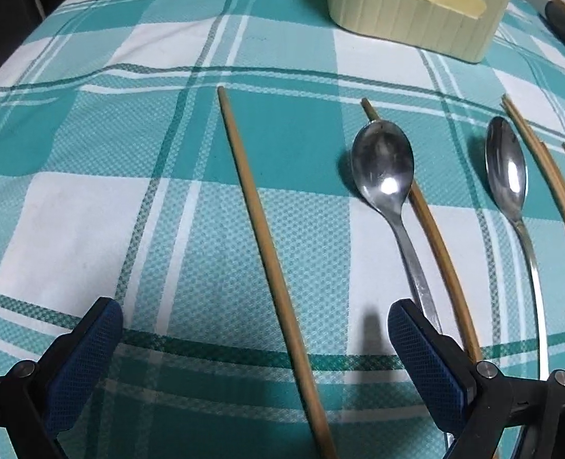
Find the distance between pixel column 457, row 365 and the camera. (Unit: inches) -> 2.8 in
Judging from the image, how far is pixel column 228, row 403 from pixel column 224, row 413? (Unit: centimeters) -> 0.4 cm
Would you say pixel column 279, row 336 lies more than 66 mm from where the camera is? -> yep
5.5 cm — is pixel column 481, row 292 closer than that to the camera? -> nope
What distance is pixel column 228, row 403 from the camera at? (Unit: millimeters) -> 108 mm
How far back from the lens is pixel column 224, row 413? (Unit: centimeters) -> 10.6 cm
